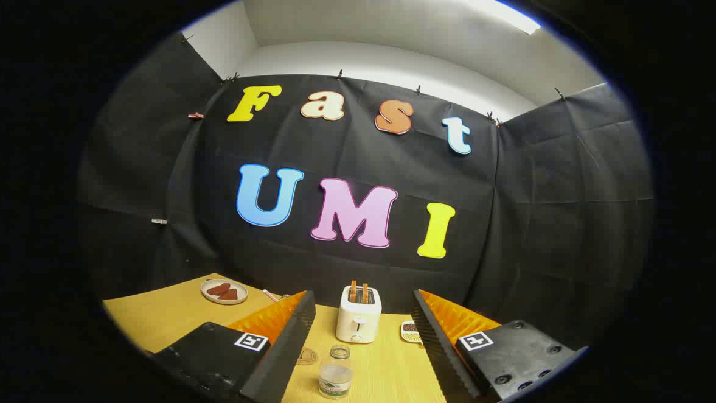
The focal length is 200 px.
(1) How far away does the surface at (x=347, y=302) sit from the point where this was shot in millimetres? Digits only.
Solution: 477
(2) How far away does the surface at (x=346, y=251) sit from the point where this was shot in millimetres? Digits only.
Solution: 788
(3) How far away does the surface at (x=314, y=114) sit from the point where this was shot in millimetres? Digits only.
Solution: 909
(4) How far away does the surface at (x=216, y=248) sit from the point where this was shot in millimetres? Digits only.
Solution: 769
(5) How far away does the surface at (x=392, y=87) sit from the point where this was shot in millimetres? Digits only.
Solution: 973
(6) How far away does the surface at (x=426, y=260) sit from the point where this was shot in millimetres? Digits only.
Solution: 803
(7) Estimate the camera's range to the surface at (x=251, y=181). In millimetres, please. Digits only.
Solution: 819
